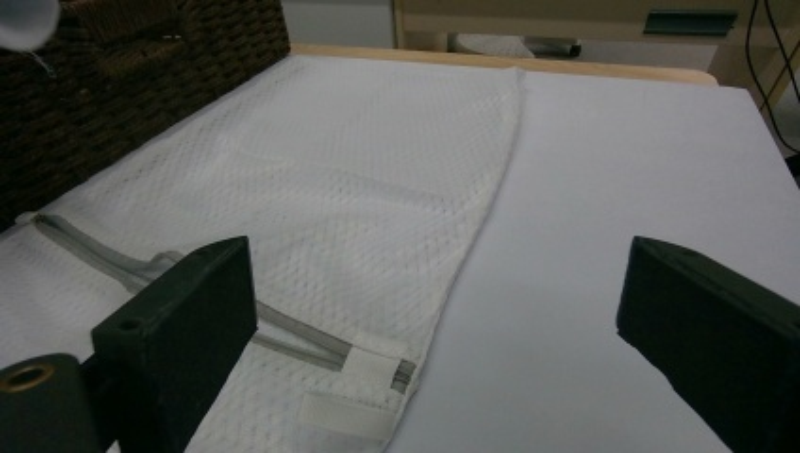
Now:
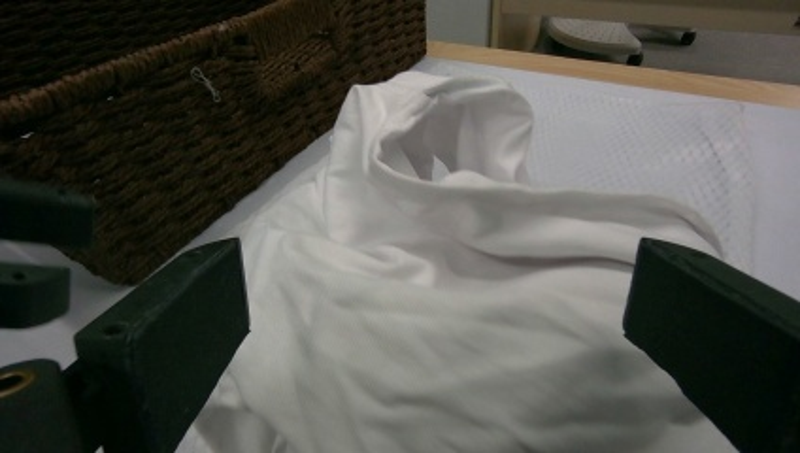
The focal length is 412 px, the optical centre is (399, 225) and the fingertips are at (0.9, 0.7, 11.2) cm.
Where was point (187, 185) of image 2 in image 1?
[29, 155]
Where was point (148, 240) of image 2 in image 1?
out of view
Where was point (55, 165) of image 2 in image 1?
out of view
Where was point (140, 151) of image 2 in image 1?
out of view
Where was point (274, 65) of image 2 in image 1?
[117, 50]
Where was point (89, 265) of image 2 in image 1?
out of view
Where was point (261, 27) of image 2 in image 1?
[93, 12]
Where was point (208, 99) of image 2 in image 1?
[42, 74]
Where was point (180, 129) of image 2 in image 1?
[14, 101]
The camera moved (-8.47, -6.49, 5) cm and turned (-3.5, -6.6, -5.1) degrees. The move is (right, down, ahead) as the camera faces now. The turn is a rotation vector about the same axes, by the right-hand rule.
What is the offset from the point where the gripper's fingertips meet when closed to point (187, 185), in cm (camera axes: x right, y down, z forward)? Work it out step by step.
Same point in image 1: (29, 155)
Lens distortion: small
With the camera's turn undone = (29, 155) rotated by (3.5, 6.6, 5.1) degrees = (111, 108)
Disparity in y = 108 - 185 = -77 px
Pixels from centre = 108 - 225 = -117 px
Depth = (focal length * move down - pixels from centre * move ahead) / disparity = (412 * (-6.49) - (-117) * 5) / (-77) = (-2673.88 - (-585)) / (-77) = -2088.88 / (-77) = 27.1 cm
Right of the camera = (x - centre x) * depth / focal length = (187 - 399) * 27.1 / 412 = -13.9 cm
Down from the camera = (y - centre y) * depth / focal length = (185 - 225) * 27.1 / 412 = -2.6 cm
Offset = (right, down, depth) - fingertips = (-13.9, -2.6, 27.1) - (0.9, 0.7, 11.2) = (-14.8, -3.3, 15.9) cm
Between the fingers? no
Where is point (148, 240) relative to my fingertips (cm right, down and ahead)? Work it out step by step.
Same point in image 1: out of view, so can't triangulate
Depth ~ 25.0 cm
Right of the camera ~ -15.4 cm
Down from the camera ~ 0.9 cm
Offset = (right, down, depth) - fingertips = (-15.4, 0.9, 25.0) - (0.9, 0.7, 11.2) = (-16.3, 0.2, 13.8) cm
Between the fingers? no
